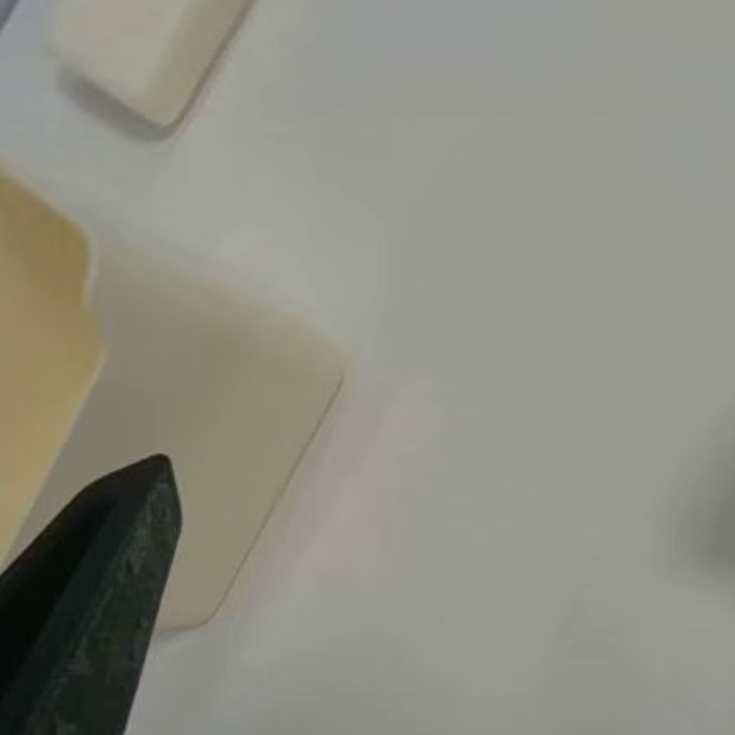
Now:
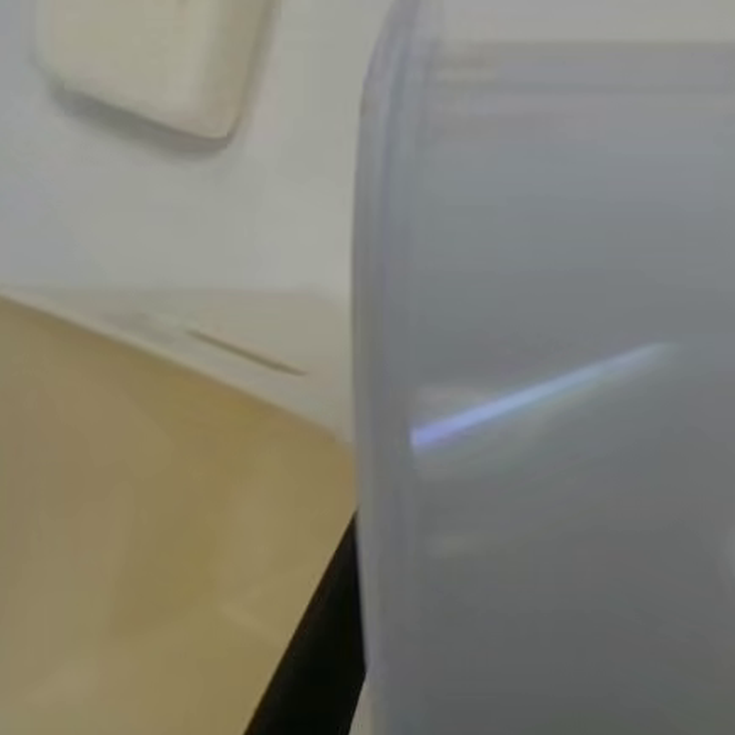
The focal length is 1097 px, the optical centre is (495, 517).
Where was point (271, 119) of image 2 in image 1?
[209, 123]
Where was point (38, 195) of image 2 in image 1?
[24, 150]
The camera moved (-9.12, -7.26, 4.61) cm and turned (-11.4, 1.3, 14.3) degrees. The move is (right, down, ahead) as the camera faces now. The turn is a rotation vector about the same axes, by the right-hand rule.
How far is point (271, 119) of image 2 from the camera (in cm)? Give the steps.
Match in image 1: (209, 123)
Lens distortion: small
Without the rotation = (209, 123) rotated by (11.4, -1.3, -14.3) degrees = (28, -49)
Disparity in x = 28 − 271 = -243 px
Pixels from centre = 28 − 495 = -467 px
Depth = (focal length × move right − pixels from centre × move ahead) / disparity = (1097 × (-9.12) − (-467) × 4.61) / (-243) = (-10004.64 − (-2152.87)) / (-243) = -7851.77 / (-243) = 32.3 cm
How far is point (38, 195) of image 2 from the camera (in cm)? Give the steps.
Match in image 1: (24, 150)
Lens distortion: small
Without the rotation = (24, 150) rotated by (11.4, -1.3, -14.3) degrees = (-158, 32)
Disparity in x = -158 − 38 = -196 px
Pixels from centre = -158 − 495 = -653 px
Depth = (focal length × move right − pixels from centre × move ahead) / disparity = (1097 × (-9.12) − (-653) × 4.61) / (-196) = (-10004.64 − (-3010.33)) / (-196) = -6994.31 / (-196) = 35.7 cm
